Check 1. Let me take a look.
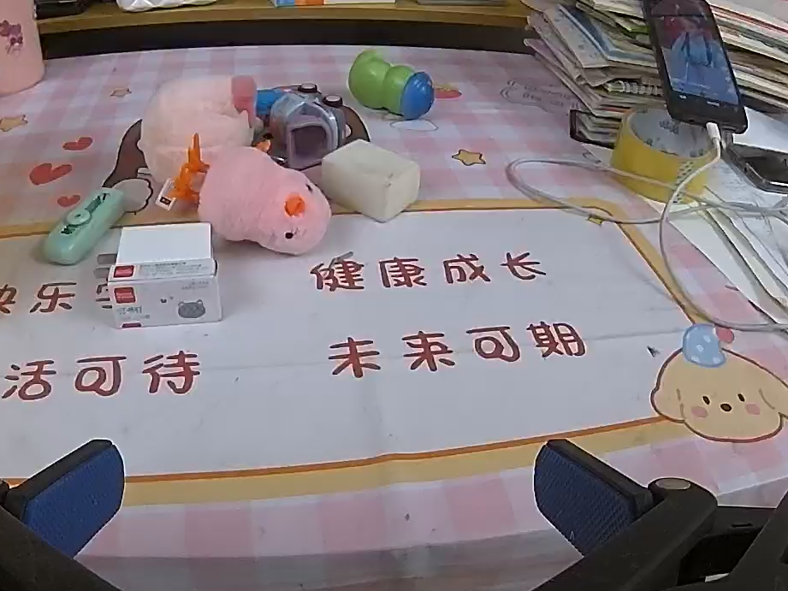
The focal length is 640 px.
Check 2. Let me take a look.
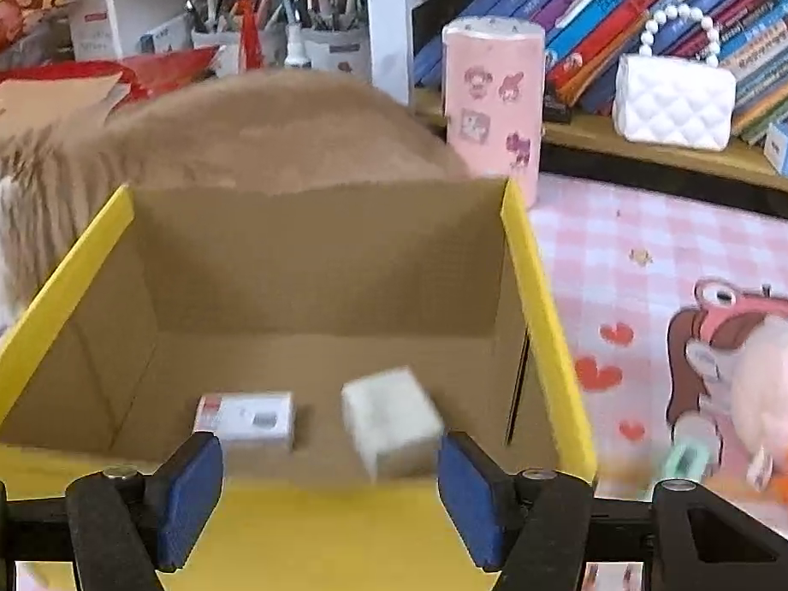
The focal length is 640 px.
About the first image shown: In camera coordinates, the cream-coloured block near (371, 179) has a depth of 0.398 metres.
